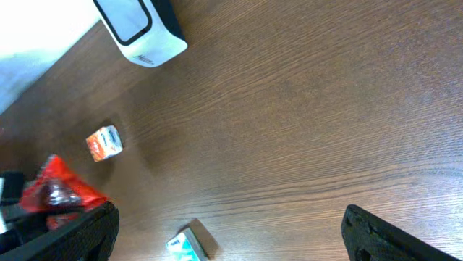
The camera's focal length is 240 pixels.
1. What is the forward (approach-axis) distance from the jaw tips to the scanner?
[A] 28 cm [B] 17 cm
A
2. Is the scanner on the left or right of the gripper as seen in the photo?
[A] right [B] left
B
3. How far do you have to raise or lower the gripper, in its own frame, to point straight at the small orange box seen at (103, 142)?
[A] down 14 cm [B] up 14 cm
A
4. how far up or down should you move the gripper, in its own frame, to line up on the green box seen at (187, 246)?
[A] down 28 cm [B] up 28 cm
A
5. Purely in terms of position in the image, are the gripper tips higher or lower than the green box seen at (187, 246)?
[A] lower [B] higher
B
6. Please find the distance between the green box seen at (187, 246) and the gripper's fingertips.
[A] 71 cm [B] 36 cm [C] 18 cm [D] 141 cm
B
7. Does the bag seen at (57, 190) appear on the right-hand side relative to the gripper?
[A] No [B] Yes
A
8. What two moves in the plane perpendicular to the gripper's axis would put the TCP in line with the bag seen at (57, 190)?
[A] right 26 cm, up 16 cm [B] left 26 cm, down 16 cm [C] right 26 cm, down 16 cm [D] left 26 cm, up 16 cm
B
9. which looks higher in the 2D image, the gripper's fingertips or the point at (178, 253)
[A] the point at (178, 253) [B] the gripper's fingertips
B
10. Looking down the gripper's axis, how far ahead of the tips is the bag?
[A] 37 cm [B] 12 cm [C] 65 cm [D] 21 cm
D
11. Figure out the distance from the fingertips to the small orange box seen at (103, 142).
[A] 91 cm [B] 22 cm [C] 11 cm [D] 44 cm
D
